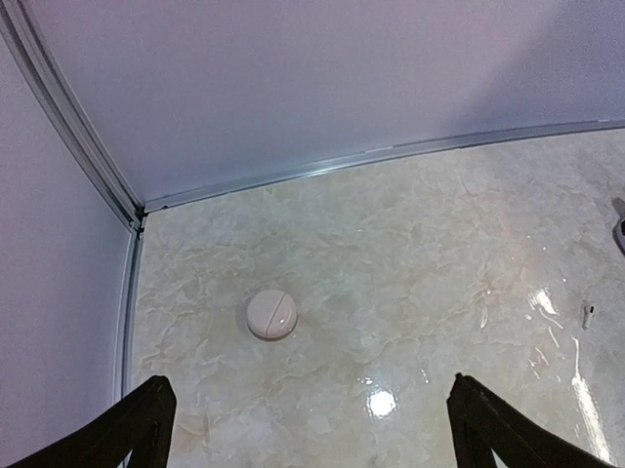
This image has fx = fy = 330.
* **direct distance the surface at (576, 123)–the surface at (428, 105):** 34 cm
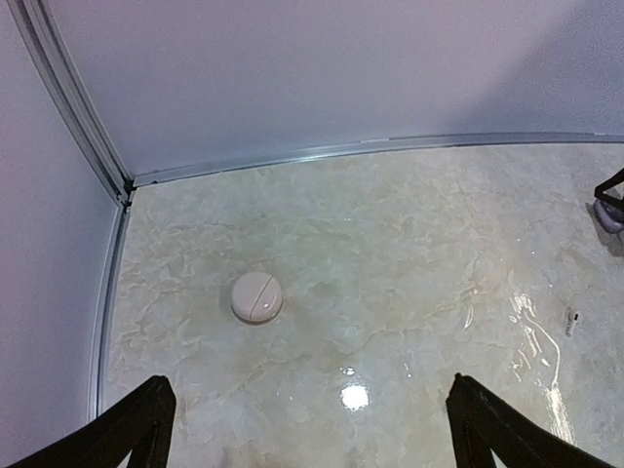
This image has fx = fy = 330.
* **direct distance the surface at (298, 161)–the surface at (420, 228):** 18 cm
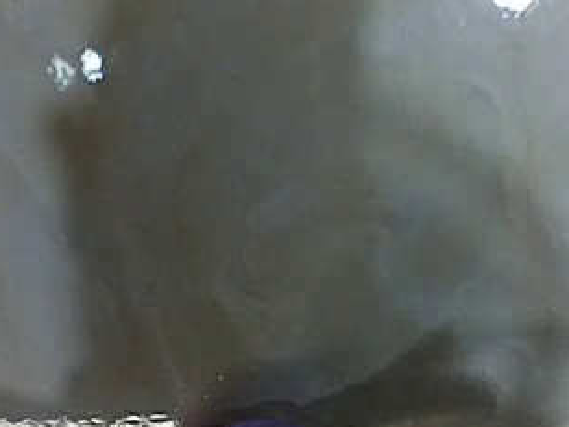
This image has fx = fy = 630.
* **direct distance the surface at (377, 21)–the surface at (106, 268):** 6 cm
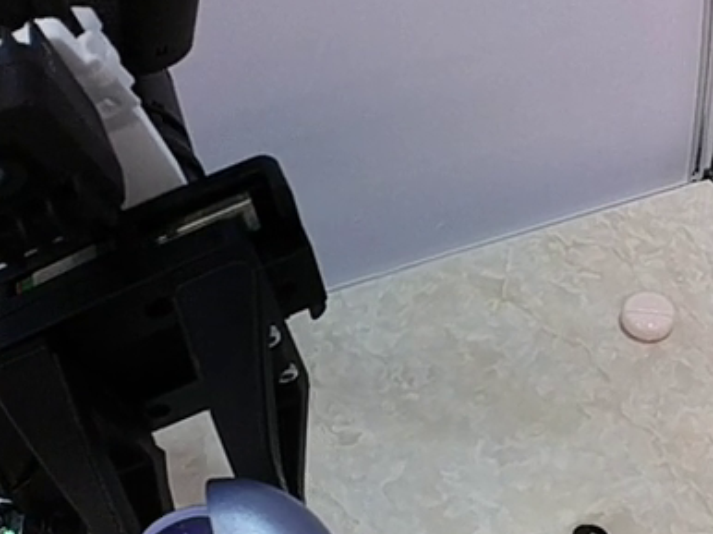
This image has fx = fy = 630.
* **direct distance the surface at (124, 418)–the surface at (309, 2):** 44 cm
